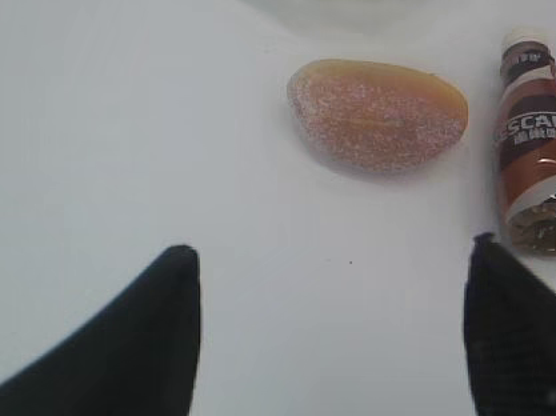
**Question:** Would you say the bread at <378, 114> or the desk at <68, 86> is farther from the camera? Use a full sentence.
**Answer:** In terms of distance to the camera, between the bread at <378, 114> and the desk at <68, 86> the larger belongs to the desk.

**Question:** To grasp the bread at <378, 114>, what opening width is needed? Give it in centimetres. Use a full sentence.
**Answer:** The bread at <378, 114> has a width of 6.9 centimetres.

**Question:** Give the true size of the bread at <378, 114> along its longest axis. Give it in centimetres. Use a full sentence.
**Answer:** End to end, the bread at <378, 114> spans about 11.3 centimetres.

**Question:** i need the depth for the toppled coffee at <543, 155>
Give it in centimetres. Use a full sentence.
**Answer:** The camera is separated from the toppled coffee at <543, 155> by 38.2 centimetres.

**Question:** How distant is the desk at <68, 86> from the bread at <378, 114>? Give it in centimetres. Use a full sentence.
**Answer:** The distance separating the bread at <378, 114> and the desk at <68, 86> is roughly 22.1 centimetres.

